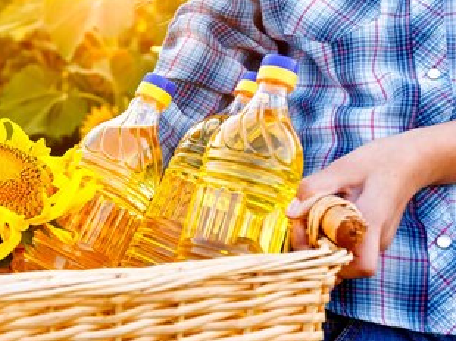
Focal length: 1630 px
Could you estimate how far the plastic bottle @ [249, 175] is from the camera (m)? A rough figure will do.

Around 1.42 m

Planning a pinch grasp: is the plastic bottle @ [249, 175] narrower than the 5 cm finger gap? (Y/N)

N

